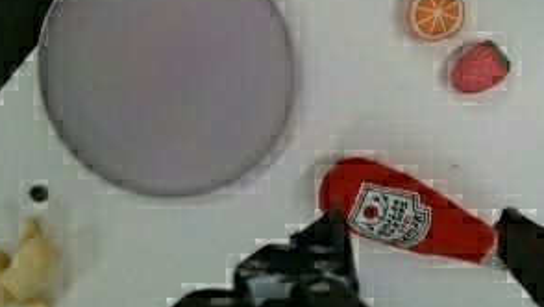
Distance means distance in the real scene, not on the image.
est. distance the spot at pixel (97, 250) to the spot at pixel (319, 135) - 0.24 m
est. distance the spot at pixel (265, 165) to the spot at pixel (474, 104) - 0.22 m
est. distance the spot at pixel (472, 13) to the spot at pixel (382, 221) - 0.23 m
the spot at pixel (382, 221) z-depth - 0.53 m
the spot at pixel (97, 250) depth value - 0.58 m
